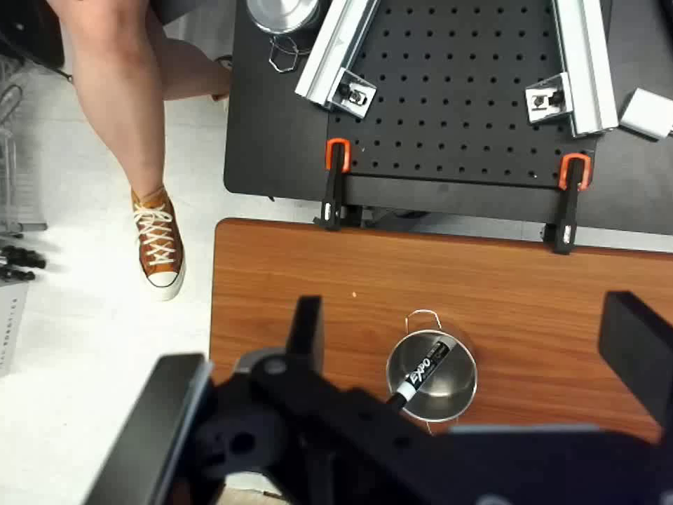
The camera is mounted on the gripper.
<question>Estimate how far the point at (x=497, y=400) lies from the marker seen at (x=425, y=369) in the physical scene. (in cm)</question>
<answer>Somewhere around 10 centimeters.</answer>
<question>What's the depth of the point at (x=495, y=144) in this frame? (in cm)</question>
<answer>The point at (x=495, y=144) sits about 58 centimeters away.</answer>
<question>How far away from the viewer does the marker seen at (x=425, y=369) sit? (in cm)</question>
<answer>About 56 centimeters.</answer>
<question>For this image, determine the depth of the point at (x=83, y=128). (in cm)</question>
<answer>Approximately 166 centimeters.</answer>
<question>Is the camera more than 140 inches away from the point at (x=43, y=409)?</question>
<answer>No.</answer>
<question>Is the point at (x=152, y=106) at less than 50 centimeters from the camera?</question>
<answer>No.</answer>
